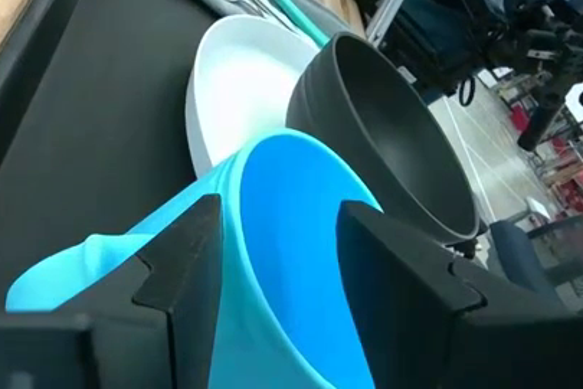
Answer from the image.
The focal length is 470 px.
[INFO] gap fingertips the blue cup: 1.0 inches
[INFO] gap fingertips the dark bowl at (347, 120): 5.7 inches
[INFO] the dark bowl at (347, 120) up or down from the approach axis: down
